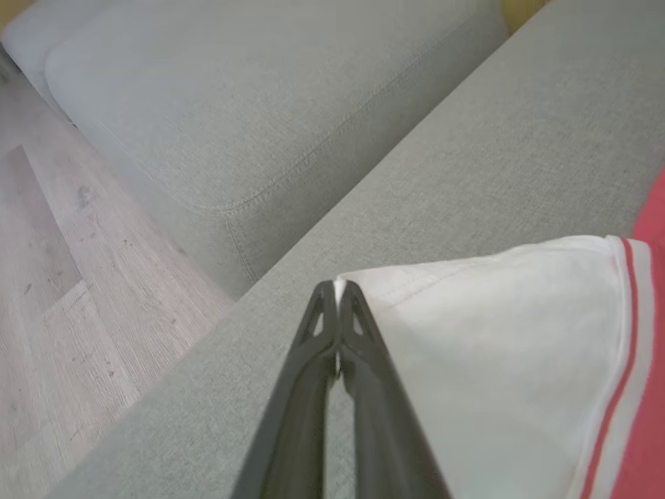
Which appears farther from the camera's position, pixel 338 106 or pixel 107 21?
pixel 107 21

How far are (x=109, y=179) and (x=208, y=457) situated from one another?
121.0 cm

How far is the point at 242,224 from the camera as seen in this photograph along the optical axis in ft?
1.202

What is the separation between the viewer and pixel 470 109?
29.2 centimetres

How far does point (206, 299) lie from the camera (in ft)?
2.387

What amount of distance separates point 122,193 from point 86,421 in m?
0.682

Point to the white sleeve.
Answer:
(490,332)

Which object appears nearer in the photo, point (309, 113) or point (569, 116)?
point (569, 116)

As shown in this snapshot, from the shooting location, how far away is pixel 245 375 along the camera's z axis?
20.4cm

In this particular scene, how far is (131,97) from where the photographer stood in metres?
0.547

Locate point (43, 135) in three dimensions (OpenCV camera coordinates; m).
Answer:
(-1.311, -0.519, 1.514)

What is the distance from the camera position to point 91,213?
1.043 m

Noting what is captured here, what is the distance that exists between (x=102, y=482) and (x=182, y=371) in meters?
0.078

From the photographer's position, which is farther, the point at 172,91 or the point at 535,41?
the point at 172,91

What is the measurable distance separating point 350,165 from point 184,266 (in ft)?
1.835

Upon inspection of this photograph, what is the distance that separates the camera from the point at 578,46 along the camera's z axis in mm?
300

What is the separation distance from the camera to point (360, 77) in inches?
16.29

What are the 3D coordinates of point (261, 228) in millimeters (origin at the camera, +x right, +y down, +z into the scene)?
(-77, -23, 370)
